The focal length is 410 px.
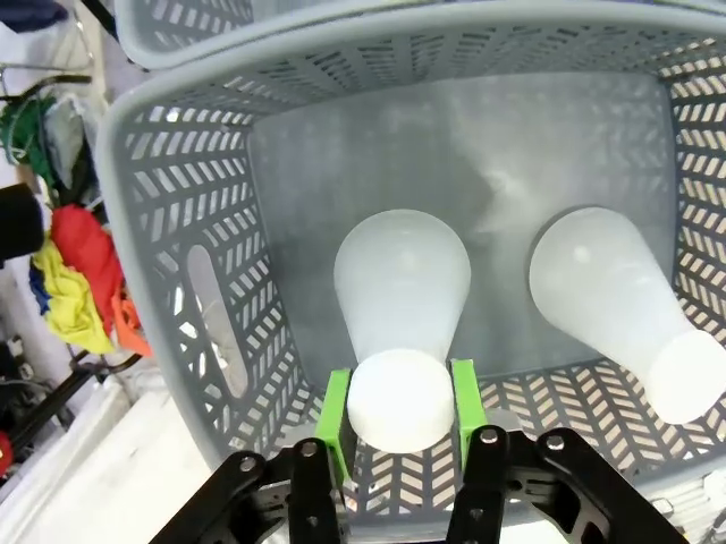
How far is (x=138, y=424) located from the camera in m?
1.279

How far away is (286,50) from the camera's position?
0.114 m

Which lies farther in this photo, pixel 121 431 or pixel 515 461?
pixel 121 431

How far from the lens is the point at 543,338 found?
267 mm

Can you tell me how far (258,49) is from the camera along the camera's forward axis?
0.113m

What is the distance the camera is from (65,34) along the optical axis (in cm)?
101.6

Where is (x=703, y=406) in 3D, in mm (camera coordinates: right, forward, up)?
(138, 121, -52)

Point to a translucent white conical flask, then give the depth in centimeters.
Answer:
(403, 295), 18.2 centimeters

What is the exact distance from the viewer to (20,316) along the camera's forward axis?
1.455 meters

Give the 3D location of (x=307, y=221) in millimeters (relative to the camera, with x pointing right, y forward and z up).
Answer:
(-37, 259, 36)

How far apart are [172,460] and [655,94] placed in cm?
142.0

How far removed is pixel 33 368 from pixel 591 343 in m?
2.286

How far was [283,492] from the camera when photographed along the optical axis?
95 millimetres

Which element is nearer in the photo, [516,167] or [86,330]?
[516,167]

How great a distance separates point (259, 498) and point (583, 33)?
0.184m

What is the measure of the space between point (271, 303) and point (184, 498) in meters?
1.032

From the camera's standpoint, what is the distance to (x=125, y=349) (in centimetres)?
130.0

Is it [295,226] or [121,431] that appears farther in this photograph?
[121,431]
